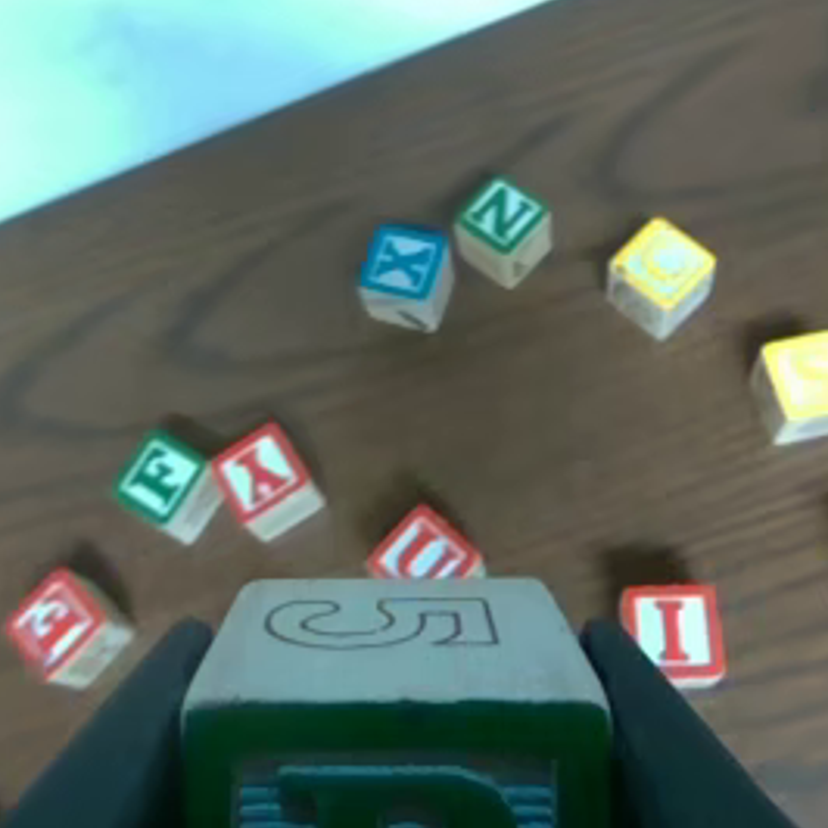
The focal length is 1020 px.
If the green-marked cube @ x=169, y=493 tows the wooden cube @ x=390, y=711 behind it, which way is the pair heading in the image, left or right? left
If a robot used the green-marked cube @ x=169, y=493's position as its estimate of where the wooden cube @ x=390, y=711 is, which way would that estimate be off in the image, right or left? left
Does `assert z(the wooden cube @ x=390, y=711) <= z(the green-marked cube @ x=169, y=493)` pass, with z the distance along the camera's optical axis? yes
Does the wooden cube @ x=390, y=711 miss out on being the less distant of it and the green-marked cube @ x=169, y=493 from the lens? no
